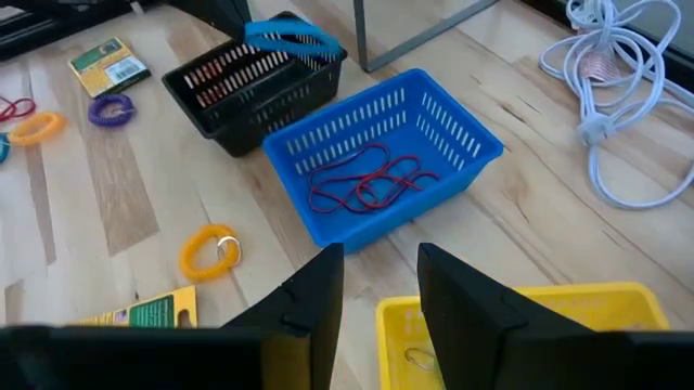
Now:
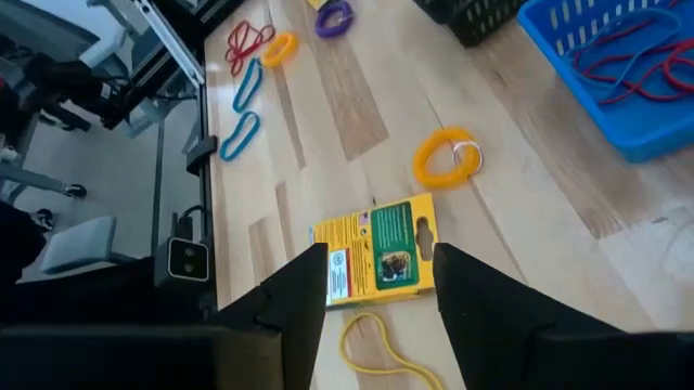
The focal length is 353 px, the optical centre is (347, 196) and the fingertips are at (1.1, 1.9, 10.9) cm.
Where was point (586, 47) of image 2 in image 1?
[315, 170]
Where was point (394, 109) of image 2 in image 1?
[166, 205]
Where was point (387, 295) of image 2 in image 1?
out of view
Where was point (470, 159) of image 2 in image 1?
[231, 253]
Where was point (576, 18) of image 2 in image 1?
[305, 151]
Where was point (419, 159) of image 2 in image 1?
[186, 253]
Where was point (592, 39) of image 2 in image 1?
[319, 166]
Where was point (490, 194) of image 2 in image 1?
[247, 283]
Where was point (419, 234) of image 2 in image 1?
[179, 326]
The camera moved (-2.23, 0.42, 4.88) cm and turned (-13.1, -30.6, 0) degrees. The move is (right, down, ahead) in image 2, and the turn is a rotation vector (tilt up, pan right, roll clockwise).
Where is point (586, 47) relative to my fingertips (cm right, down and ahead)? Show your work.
Same point in image 1: (315, 170)
Lens distortion: small
Corrected for the turn = (315, 170) rotated by (13.1, 30.6, 0) degrees = (519, 76)
Shift in x = 519 - 586 = -67 px
Pixels from centre = 519 - 347 = 172 px
Depth = (focal length · move right - pixels from centre · move ahead) / shift = (353 · (-2.23) - 172 · 4.88) / (-67) = (-787.19 - 839.36) / (-67) = -1626.55 / (-67) = 24.3 cm
Right of the camera ≈ 16.7 cm
Down from the camera ≈ -10.4 cm
Offset = (right, down, depth) - fingertips = (16.7, -10.4, 24.3) - (1.1, 1.9, 10.9) = (15.6, -12.3, 13.4) cm
Between the fingers? no
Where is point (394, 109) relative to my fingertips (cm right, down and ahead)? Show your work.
Same point in image 1: (166, 205)
Lens distortion: small, but there's too little parallax to triangulate reliably
Depth ≈ 31.6 cm
Right of the camera = (x - centre x) · depth / focal length = (394 - 347) · 31.6 / 353 = 4.2 cm
Down from the camera = (y - centre y) · depth / focal length = (109 - 196) · 31.6 / 353 = -7.8 cm
Offset = (right, down, depth) - fingertips = (4.2, -7.8, 31.6) - (1.1, 1.9, 10.9) = (3.1, -9.7, 20.7) cm
Between the fingers? no
